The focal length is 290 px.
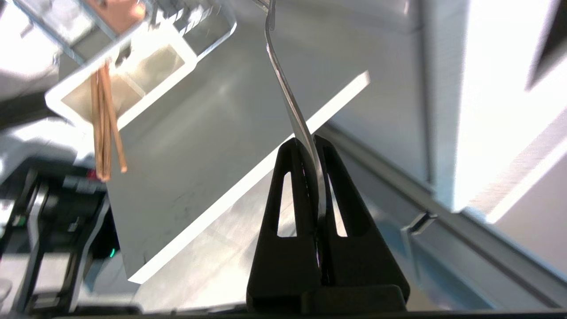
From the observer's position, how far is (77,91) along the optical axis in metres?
0.345

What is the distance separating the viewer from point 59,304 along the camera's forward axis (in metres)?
0.703

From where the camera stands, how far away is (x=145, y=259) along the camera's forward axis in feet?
0.821

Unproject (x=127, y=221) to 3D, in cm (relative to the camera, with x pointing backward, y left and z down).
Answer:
(-30.0, 16.1, 6.1)

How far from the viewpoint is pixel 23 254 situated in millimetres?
782

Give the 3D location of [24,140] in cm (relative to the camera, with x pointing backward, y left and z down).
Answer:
(-62.1, 55.7, -4.9)

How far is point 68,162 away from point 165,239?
603 mm

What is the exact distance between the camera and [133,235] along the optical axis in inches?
10.96

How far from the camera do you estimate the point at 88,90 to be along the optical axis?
1.172 ft

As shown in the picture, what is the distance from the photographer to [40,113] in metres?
0.700

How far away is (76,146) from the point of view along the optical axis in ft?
2.230

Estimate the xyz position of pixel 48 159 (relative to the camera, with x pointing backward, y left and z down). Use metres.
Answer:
(-0.665, 0.542, -0.008)

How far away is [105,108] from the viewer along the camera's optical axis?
0.357m
